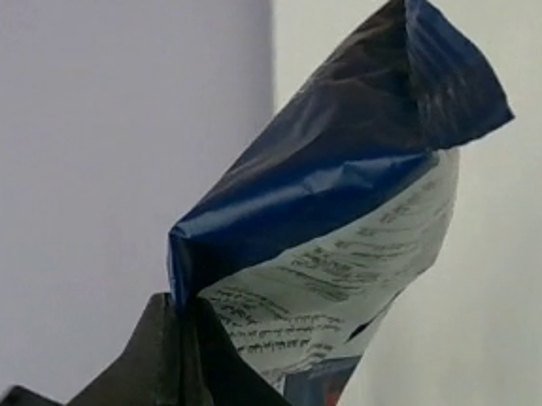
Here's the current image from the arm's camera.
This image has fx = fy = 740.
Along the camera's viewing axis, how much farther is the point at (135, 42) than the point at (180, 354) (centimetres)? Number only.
68.7
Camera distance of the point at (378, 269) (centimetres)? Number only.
14.7
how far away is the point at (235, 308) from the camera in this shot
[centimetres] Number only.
14.0
